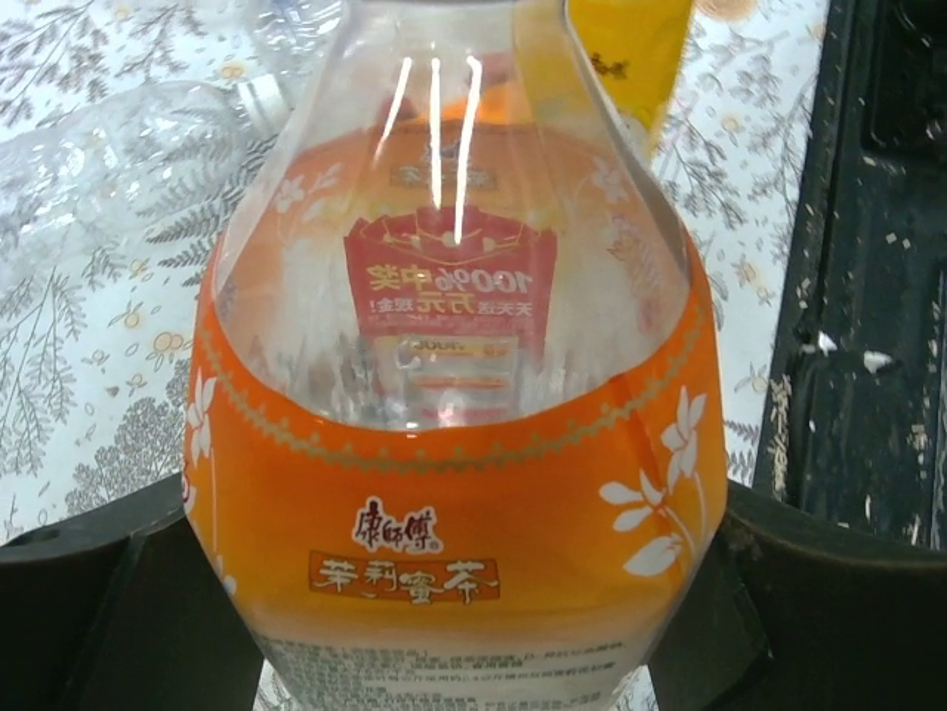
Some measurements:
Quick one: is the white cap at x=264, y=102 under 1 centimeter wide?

No

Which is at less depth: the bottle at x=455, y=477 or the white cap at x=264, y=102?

bottle

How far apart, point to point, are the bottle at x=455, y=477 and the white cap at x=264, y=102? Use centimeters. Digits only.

31.3

